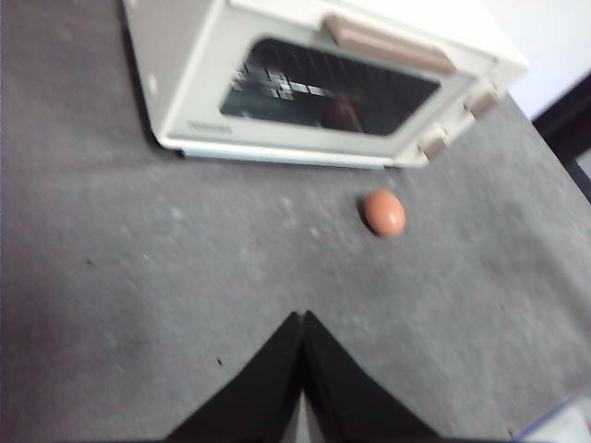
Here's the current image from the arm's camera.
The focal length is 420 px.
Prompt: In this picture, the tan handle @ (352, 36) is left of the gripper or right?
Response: Right

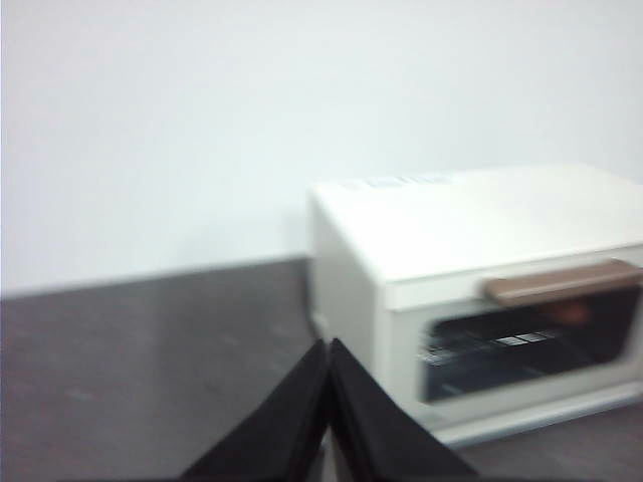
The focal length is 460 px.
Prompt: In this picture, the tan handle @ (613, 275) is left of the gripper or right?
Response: Right

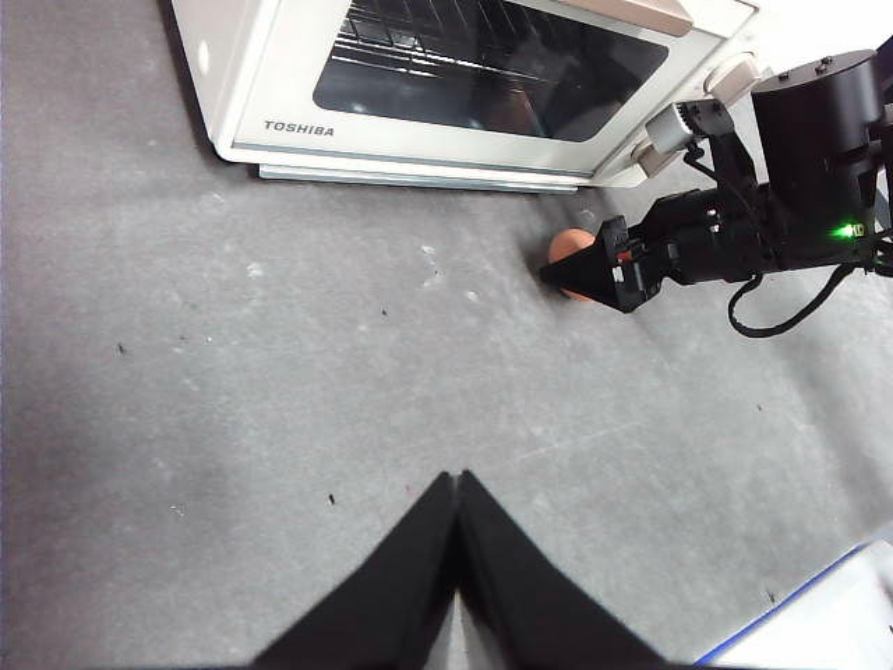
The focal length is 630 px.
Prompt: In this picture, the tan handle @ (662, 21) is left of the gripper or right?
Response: Right

